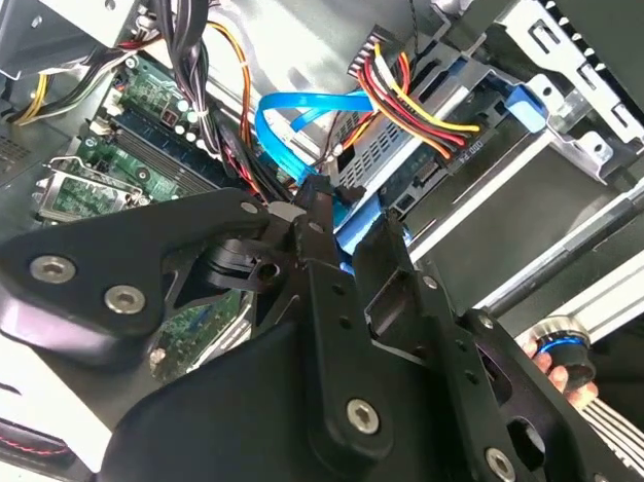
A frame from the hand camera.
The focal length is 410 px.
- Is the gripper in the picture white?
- No, it is black.
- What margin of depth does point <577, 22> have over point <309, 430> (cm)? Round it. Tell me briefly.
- Close to 7 centimetres.
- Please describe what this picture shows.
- A black robotic gripper reaches into an open computer case containing green circuit boards, cables and metal drive housings.
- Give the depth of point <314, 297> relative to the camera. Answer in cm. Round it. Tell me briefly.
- Depth: 8 centimetres.
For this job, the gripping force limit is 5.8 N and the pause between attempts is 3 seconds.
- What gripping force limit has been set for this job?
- The gripping force limit is 5.8 N.
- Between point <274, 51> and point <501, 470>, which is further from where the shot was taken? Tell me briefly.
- The more distant is point <274, 51>.
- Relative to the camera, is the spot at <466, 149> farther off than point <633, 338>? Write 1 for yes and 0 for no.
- 0
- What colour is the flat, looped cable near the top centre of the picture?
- Bright blue
